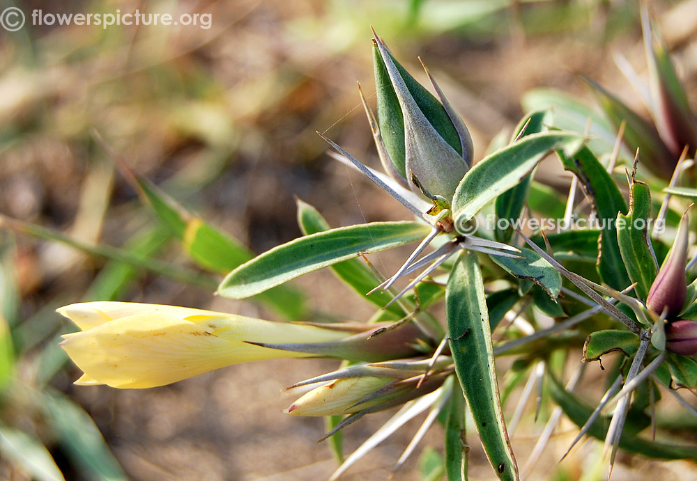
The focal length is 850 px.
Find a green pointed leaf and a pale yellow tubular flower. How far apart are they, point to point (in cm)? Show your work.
Green pointed leaf: pixel (316, 255), depth ≈ 9.5 cm
Pale yellow tubular flower: pixel (171, 342), depth ≈ 9.3 cm
Gap in the image plane ≈ 1.8 cm
Depth gap = 9.5 - 9.3 = 0.2 cm
Straight-line distance = sqrt(gap in the image plane^2 + depth gap^2) = sqrt(1.8^2 + 0.2^2) = 1.8 cm
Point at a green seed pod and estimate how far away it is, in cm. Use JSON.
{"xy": [417, 130], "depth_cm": 9.1}
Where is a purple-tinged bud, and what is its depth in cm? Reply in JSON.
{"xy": [671, 276], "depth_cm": 8.8}
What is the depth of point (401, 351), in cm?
10.5
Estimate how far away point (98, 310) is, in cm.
9.3
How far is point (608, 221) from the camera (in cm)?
10.7
